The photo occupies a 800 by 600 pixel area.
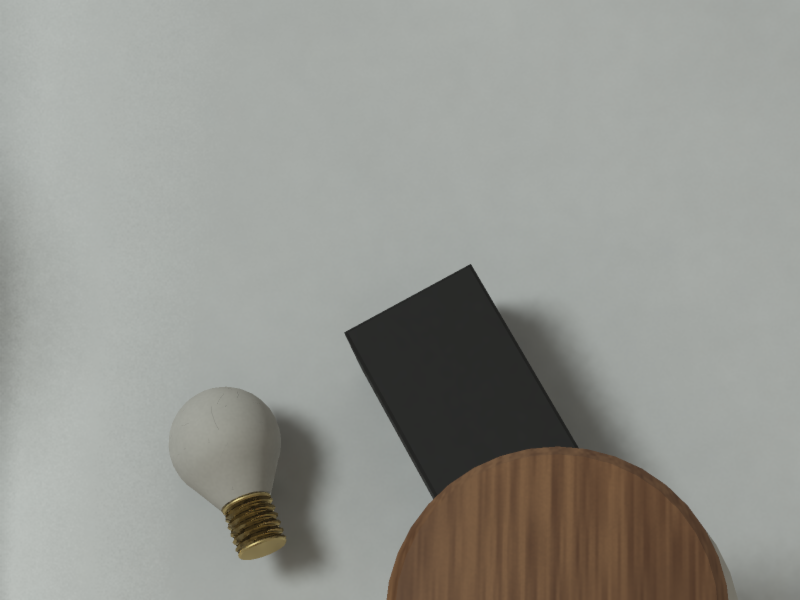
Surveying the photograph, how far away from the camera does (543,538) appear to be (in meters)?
0.366

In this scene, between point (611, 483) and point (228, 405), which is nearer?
point (611, 483)

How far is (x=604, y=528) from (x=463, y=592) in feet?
0.090

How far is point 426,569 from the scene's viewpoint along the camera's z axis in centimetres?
36.6

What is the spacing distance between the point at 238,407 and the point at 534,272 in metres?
0.080

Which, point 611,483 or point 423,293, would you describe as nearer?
point 611,483

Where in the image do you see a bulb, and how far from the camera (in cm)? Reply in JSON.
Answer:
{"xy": [232, 463], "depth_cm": 46.4}

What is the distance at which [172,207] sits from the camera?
1.680 ft

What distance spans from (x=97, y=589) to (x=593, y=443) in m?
0.121

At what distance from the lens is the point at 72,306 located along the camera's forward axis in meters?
0.506

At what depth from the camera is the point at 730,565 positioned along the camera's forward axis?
1.524 feet

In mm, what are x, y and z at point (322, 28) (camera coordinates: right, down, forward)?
(-20, -69, 523)

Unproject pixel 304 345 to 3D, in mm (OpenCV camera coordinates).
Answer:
(-23, 11, 495)

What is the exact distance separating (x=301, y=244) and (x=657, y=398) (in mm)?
95

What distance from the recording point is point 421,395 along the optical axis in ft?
1.502

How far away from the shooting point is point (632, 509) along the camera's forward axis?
0.365 meters

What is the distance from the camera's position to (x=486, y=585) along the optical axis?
1.194ft

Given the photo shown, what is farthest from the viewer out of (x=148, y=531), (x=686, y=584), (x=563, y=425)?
(x=148, y=531)
